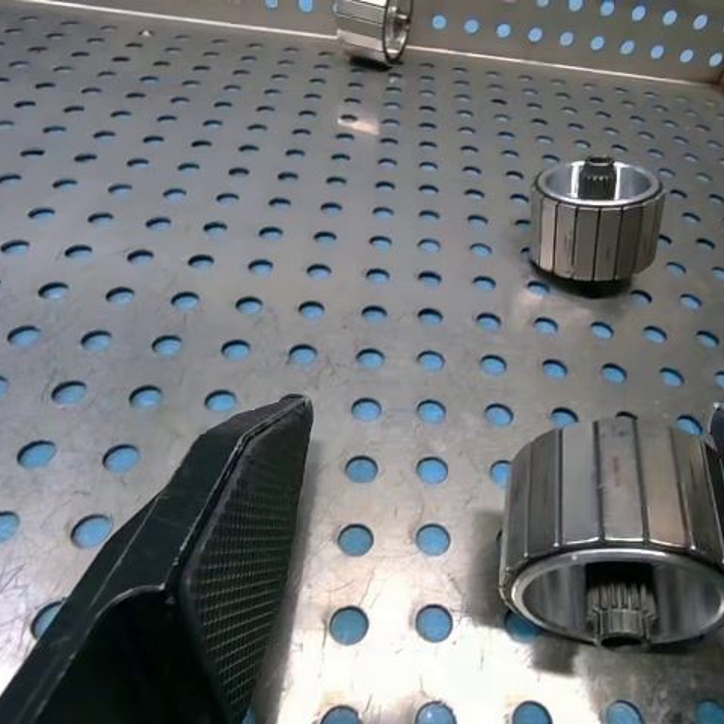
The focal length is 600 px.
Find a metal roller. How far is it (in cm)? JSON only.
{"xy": [620, 543], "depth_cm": 7.8}
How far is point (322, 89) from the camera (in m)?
0.221
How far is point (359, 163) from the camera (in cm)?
18.7
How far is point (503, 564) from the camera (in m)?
0.090
